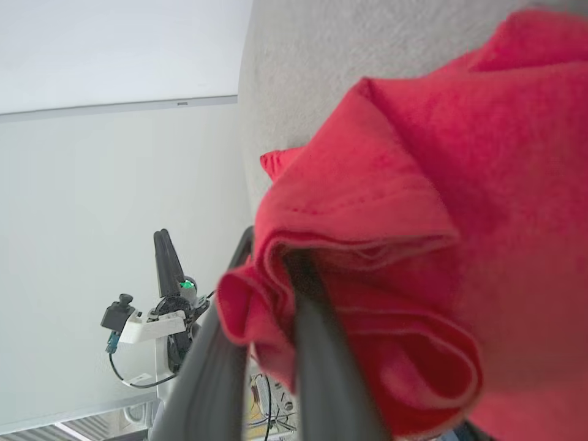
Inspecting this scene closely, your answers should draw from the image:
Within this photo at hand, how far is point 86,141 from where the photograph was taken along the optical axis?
0.817 metres

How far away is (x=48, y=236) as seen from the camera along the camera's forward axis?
77.1cm

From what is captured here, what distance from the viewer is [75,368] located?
77.7 cm

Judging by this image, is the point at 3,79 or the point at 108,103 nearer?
the point at 3,79

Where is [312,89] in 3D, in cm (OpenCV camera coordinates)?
(1.7, -12.0, 27.5)

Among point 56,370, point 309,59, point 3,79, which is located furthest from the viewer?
point 56,370

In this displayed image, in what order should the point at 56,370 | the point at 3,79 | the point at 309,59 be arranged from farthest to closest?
the point at 56,370 → the point at 3,79 → the point at 309,59

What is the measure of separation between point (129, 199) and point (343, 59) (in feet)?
2.647

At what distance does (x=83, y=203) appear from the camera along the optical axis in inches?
31.50

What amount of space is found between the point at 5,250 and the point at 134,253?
345 millimetres

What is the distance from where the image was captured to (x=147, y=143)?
86.3 cm

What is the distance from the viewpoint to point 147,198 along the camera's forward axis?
33.52 inches

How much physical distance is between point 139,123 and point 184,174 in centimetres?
19.9

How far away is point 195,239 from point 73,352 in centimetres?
46.3

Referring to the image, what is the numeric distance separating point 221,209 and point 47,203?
48.8 centimetres

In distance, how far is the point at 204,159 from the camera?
899 mm

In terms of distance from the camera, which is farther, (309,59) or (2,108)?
(2,108)

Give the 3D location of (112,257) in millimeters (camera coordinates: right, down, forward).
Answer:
(-521, 106, 812)

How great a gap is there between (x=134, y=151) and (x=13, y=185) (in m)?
0.341

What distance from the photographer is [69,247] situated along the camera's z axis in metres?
0.783

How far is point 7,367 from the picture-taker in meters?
0.730

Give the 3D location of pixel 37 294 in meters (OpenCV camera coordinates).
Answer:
(-0.713, 0.208, 0.759)
